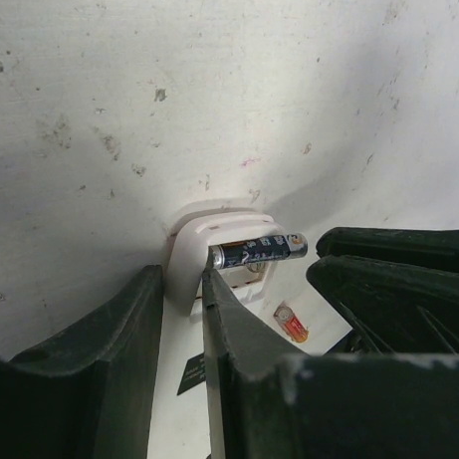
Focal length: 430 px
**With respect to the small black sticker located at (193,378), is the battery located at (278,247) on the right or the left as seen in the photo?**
right

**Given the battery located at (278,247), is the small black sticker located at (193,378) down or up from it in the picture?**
down

